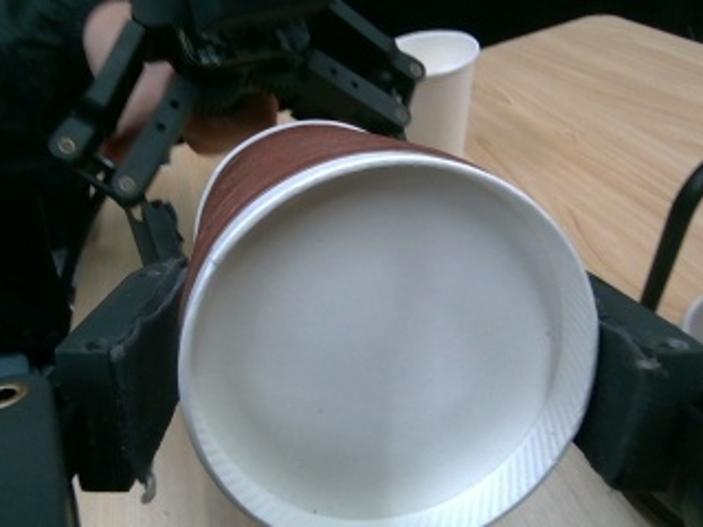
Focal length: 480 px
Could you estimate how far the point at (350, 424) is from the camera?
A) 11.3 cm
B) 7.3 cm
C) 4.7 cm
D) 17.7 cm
B

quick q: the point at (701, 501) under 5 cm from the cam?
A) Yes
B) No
B

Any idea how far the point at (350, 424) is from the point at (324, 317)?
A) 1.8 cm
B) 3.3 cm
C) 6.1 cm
A

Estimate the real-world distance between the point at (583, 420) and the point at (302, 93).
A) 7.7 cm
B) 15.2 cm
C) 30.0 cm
B

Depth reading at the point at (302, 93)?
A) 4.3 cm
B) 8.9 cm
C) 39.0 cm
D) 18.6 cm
D

